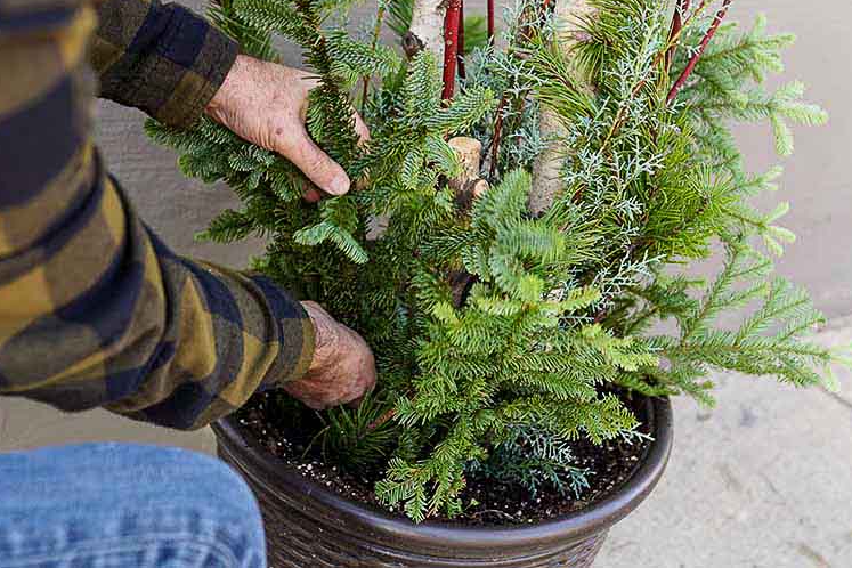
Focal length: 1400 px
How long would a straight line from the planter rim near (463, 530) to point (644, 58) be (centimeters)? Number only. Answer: 42
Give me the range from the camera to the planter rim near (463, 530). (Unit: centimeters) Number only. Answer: 115
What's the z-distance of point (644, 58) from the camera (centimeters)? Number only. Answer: 113
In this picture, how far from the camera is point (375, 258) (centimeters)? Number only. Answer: 121
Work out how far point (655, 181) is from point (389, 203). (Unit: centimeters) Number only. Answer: 23
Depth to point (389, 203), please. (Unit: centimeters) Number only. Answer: 115
